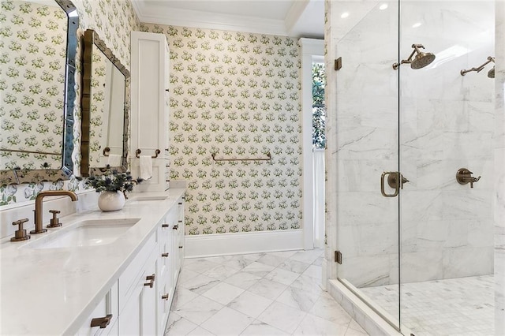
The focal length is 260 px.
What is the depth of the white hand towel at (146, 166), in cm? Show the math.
Edges: (145, 155), (145, 180)
True size: about 24.2 cm
Apparent size = 180 - 155 = 25 px
Depth = focal length * true size / apparent size = 260 * 24.2 / 25 = 251.7 cm
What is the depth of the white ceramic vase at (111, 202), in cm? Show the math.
Edges: (97, 201), (125, 201)
True size: about 16.4 cm
Apparent size = 125 - 97 = 28 px
Depth = focal length * true size / apparent size = 260 * 16.4 / 28 = 152.3 cm
